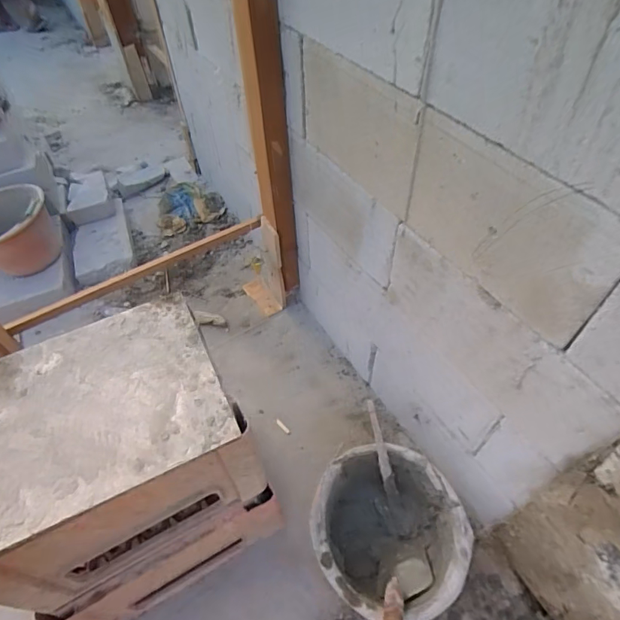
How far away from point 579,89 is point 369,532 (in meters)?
0.906

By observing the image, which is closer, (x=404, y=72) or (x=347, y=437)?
(x=404, y=72)

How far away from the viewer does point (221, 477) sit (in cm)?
68.8

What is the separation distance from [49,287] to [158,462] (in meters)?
1.157

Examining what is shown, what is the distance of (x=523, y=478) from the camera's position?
2.536ft

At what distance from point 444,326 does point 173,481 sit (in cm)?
50.0

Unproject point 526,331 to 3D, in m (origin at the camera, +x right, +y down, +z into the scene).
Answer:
(0.287, 0.028, 0.596)

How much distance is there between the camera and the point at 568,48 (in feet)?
1.263

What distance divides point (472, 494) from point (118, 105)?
2458 millimetres

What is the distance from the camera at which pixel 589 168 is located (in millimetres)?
425

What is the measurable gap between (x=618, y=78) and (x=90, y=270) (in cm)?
151.3

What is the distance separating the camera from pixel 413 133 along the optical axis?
0.605m

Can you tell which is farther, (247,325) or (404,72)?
(247,325)

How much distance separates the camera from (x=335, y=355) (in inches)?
50.93

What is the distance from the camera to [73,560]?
24.67 inches

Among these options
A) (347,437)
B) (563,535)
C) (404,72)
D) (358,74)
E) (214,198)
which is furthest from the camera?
(214,198)

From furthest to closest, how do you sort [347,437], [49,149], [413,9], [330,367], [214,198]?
[49,149] > [214,198] > [330,367] > [347,437] > [413,9]

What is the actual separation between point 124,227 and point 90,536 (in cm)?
125.8

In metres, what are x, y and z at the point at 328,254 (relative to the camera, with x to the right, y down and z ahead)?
(0.045, -0.140, 1.076)

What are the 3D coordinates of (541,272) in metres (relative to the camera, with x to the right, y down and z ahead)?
(0.274, -0.046, 0.529)

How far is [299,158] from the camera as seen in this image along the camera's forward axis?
0.943 meters

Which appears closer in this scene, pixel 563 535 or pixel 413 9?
pixel 413 9

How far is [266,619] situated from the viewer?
0.926 meters
